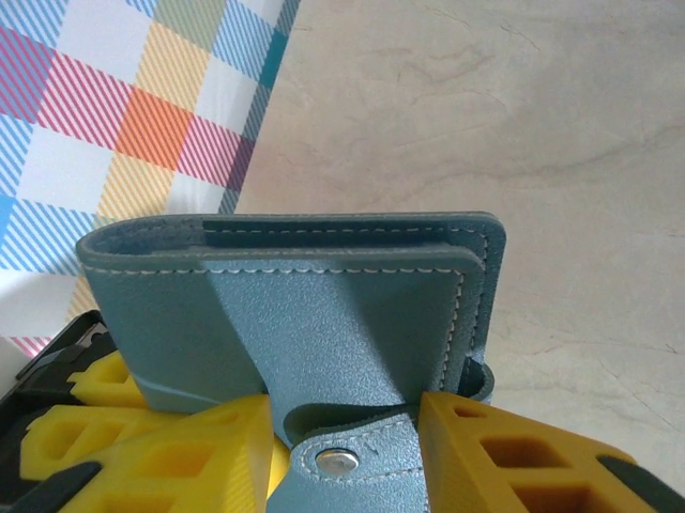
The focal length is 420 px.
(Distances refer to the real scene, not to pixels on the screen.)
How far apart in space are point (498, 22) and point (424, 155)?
5.58 inches

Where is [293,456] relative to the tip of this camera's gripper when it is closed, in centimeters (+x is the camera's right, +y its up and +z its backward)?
(-1.2, -1.1, -0.5)

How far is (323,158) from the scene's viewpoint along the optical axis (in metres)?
0.526

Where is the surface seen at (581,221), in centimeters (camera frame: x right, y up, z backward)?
(19.4, 2.9, -33.1)

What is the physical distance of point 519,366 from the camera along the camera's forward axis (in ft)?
1.129

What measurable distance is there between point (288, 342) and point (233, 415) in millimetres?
17

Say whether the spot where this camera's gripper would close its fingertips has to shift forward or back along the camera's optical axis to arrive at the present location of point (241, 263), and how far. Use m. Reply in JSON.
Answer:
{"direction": "back", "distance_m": 0.020}

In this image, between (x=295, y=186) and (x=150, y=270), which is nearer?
(x=150, y=270)

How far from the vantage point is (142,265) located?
0.074 metres

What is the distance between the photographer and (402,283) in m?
0.074

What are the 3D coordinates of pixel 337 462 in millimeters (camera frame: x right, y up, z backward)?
(0, -47, -96)

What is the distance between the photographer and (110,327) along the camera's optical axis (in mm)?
84

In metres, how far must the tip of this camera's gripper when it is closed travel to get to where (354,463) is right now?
0.012

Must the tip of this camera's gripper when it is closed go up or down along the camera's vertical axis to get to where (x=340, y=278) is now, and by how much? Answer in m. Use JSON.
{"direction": "up", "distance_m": 0.031}

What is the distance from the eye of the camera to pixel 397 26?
1.583 feet

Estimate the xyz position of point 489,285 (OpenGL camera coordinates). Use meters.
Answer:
(0.029, -0.005, -0.081)

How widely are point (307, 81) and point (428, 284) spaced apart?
55.3cm

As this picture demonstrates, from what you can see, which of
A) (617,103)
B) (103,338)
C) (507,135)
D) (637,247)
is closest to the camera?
(103,338)

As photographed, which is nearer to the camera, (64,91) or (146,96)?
(64,91)

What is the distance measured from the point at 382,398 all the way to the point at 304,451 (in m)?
0.023

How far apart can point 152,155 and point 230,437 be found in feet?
1.932

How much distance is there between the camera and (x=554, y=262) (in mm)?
340

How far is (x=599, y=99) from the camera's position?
336mm

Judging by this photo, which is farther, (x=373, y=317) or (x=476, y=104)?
(x=476, y=104)

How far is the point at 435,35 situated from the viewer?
0.448 m

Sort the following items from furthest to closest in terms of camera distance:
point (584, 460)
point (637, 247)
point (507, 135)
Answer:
point (507, 135) > point (637, 247) > point (584, 460)

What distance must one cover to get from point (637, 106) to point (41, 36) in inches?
23.15
